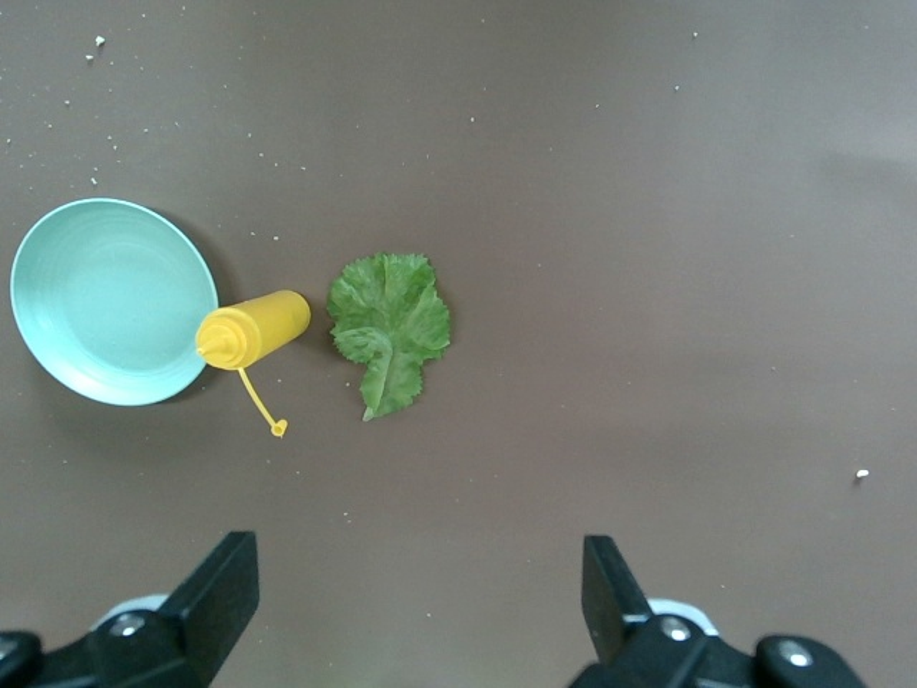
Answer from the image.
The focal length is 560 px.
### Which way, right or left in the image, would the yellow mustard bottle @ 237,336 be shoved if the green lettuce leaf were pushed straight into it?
left

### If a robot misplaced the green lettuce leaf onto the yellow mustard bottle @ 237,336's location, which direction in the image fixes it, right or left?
right

